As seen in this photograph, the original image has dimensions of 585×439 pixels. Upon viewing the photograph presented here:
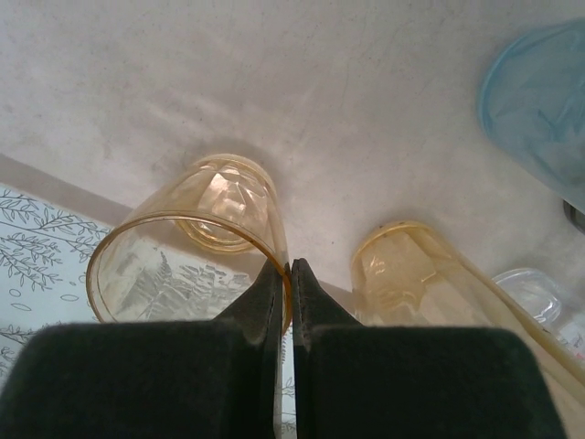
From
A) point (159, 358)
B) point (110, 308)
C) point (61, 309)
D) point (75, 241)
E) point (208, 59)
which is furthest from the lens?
point (61, 309)

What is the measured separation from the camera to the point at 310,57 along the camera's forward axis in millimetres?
167

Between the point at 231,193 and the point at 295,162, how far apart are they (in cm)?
3.7

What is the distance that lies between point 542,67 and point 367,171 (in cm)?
8.6

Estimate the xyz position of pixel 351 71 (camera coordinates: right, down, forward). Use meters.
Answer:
(0.027, -0.070, 0.171)

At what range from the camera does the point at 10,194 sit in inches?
7.58

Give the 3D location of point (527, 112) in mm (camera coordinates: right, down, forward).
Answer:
(90, -41, 137)

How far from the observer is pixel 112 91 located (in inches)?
6.64

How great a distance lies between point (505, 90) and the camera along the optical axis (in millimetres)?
157

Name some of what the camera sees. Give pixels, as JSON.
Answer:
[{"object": "amber glass", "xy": [187, 261]}]

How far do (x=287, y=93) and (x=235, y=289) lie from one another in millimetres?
114

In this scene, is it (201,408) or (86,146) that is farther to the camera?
(86,146)

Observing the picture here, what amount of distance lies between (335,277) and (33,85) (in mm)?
187

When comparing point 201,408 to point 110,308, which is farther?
point 110,308

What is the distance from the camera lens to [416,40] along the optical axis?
166 millimetres

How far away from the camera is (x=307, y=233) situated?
0.209 meters

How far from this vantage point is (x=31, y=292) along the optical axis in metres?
0.222

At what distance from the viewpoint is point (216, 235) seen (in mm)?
208
